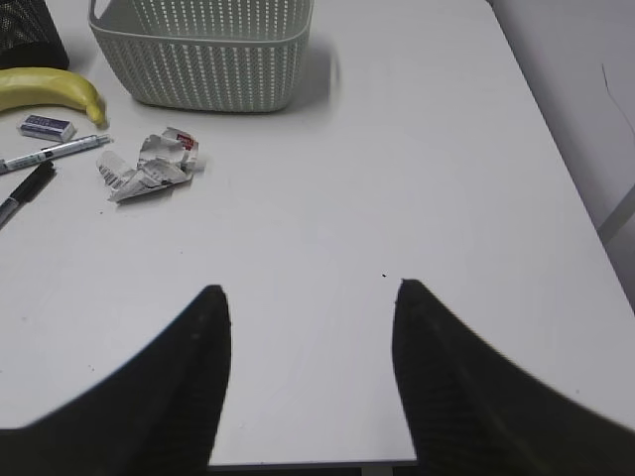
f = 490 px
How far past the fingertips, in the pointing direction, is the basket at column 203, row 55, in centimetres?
roughly 36.4 cm
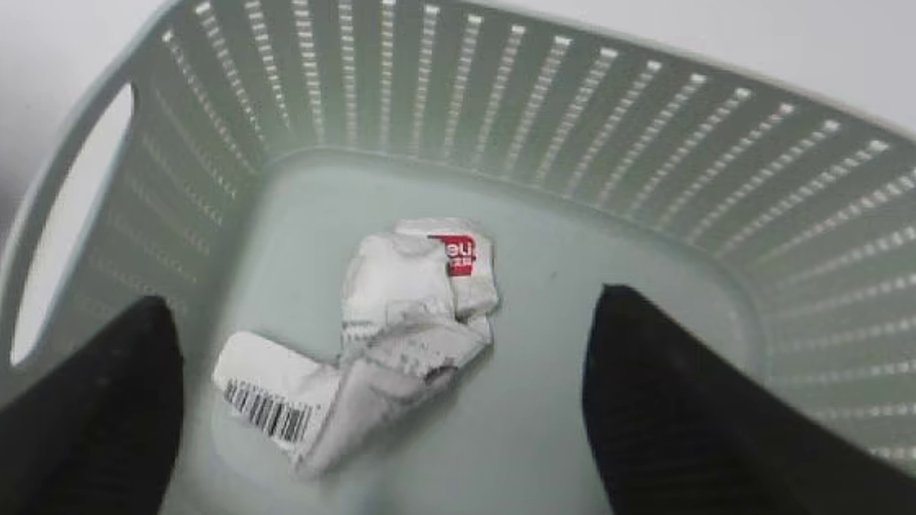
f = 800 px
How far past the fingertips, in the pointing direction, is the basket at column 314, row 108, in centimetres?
roughly 11.4 cm
